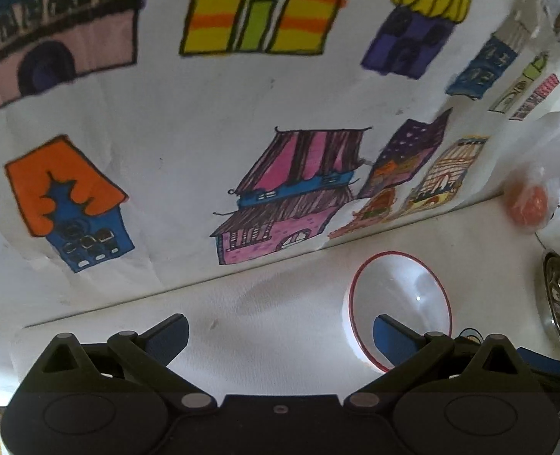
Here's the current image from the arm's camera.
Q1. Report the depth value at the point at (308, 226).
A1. 0.178 m

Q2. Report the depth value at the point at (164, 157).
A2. 0.087 m

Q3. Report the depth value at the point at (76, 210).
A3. 0.086 m

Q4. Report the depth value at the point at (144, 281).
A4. 0.151 m

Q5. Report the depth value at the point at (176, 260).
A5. 0.148 m

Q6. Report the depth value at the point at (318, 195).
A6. 0.142 m

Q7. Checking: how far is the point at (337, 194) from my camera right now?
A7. 0.149 m

